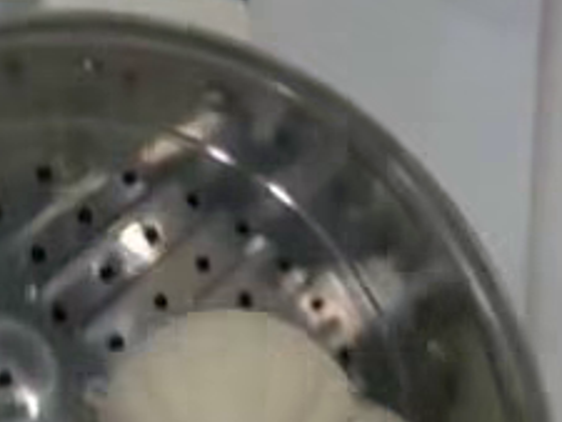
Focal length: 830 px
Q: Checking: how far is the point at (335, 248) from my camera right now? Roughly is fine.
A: 34 cm
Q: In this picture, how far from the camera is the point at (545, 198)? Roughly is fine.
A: 63 cm
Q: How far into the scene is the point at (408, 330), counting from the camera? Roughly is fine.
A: 34 cm
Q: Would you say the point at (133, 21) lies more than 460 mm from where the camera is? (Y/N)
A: N
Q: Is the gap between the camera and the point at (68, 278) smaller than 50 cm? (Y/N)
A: Y
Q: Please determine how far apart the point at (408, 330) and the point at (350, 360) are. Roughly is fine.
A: 3 cm
